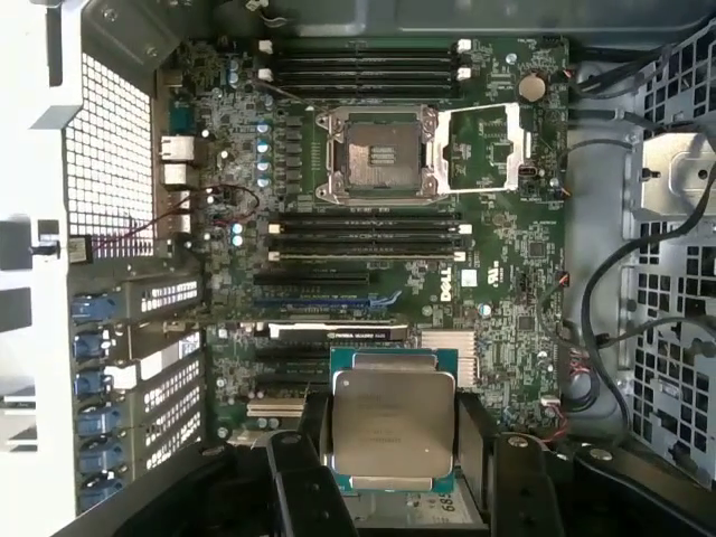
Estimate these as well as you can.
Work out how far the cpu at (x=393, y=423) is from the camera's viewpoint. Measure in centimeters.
15.5 cm
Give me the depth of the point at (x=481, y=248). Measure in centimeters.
34.6 cm
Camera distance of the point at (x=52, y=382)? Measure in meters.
0.203 m
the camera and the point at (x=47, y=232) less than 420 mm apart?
yep
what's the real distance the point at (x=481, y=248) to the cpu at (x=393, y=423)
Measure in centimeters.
22.1 cm
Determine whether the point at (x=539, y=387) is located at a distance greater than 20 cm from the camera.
yep
